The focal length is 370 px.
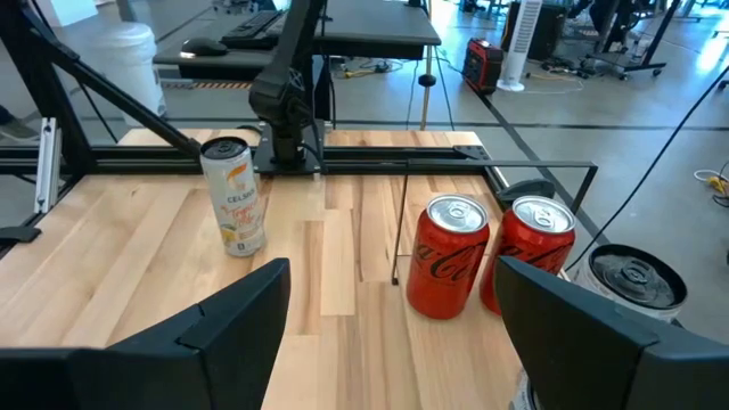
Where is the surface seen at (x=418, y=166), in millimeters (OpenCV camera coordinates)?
(106, -74, 690)

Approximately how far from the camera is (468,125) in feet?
9.13

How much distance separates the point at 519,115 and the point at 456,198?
117.00 inches

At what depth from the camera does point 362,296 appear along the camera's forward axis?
1.513 ft

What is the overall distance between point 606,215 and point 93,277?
2.25 metres

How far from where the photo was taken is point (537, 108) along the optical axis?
308.9cm

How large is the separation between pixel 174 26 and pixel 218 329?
486.6 cm

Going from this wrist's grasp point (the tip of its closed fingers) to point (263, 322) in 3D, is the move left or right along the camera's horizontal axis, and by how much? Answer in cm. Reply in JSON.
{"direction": "left", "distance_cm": 3.3}

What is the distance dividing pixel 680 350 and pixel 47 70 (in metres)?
0.74

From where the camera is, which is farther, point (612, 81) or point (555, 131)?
point (612, 81)

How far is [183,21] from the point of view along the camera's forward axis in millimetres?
4154

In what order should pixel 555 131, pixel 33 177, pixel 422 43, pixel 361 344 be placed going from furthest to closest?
pixel 555 131, pixel 422 43, pixel 33 177, pixel 361 344

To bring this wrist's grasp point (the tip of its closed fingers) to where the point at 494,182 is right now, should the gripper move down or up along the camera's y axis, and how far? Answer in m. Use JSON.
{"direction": "up", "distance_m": 0.061}

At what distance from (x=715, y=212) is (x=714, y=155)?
0.82 meters

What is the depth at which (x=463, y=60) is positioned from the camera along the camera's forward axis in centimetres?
370.4

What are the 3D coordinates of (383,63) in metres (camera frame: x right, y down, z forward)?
(0.224, -1.476, 3.790)

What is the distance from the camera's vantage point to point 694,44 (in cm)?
468.8

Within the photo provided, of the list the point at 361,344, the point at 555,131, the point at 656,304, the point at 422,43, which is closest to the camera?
the point at 656,304

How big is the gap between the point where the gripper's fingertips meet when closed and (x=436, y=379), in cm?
27.0

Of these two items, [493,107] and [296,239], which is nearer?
[296,239]

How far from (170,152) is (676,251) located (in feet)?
7.18

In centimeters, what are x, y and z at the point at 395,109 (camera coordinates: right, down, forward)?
(27.7, -78.2, 298.4)

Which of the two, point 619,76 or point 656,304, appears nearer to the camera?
point 656,304

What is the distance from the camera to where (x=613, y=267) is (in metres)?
0.24

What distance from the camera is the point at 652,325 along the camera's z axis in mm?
64

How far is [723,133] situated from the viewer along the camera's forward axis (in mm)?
2813

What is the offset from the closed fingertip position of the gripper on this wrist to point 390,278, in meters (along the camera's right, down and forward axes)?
(0.027, 0.076, 0.378)
